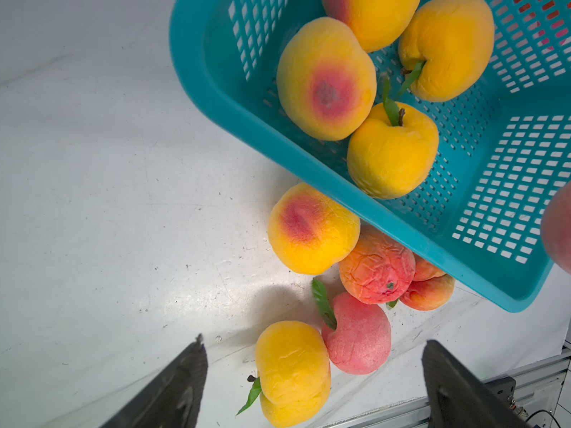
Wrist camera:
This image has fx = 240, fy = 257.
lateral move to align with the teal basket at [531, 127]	Right: 27 cm.
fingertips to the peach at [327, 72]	15 cm.
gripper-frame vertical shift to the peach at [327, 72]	Up: 9 cm.
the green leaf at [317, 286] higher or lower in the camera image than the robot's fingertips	Higher.
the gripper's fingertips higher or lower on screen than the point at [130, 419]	Higher.
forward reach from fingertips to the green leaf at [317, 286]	14 cm.
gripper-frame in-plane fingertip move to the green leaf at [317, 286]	Right: 1 cm, down: 10 cm.
